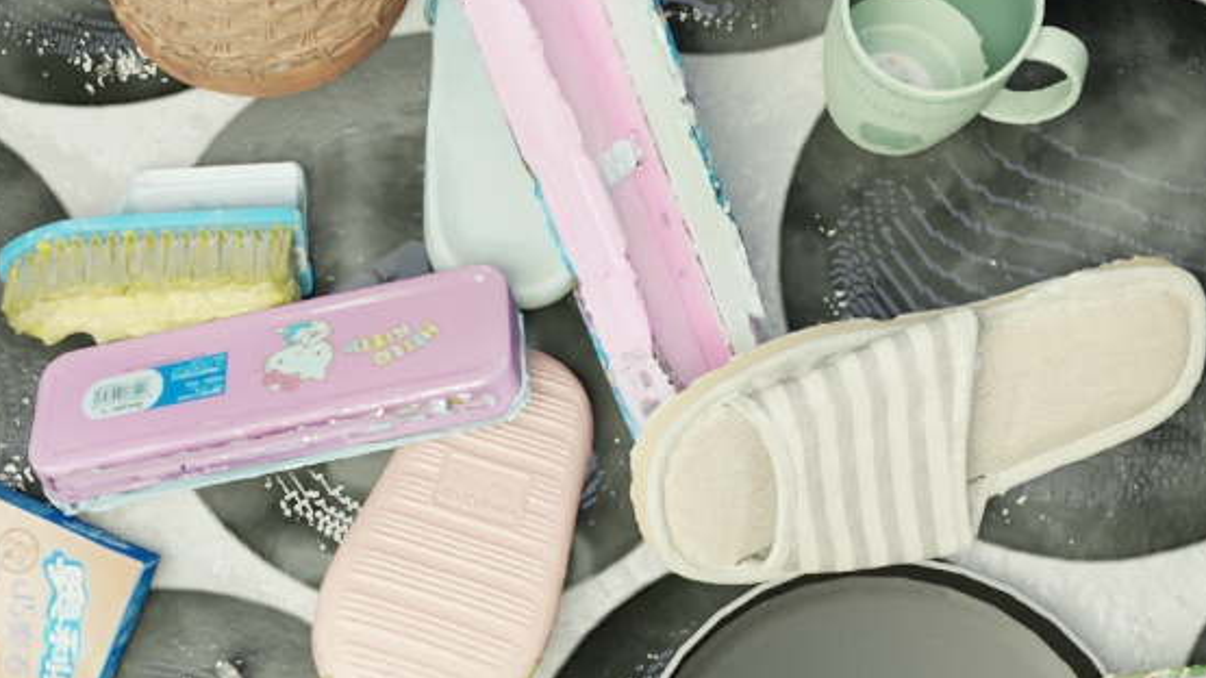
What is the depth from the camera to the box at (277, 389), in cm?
84.3
